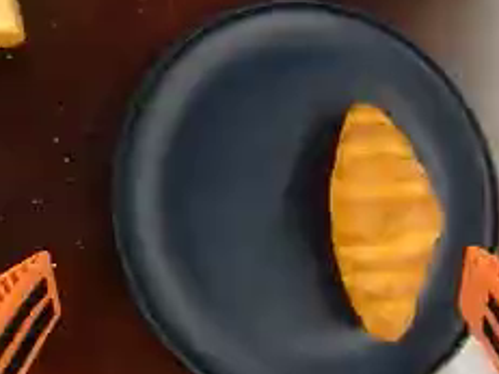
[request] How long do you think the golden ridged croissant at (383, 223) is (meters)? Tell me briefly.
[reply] Probably 0.136 meters.
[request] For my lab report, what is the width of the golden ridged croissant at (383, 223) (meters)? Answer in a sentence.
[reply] I'd put it at 0.066 meters.
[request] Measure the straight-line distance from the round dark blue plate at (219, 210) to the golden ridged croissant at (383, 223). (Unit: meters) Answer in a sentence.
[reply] I'd say 0.097 meters.
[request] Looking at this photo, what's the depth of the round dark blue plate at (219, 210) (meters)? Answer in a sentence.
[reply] It's about 0.310 meters away.
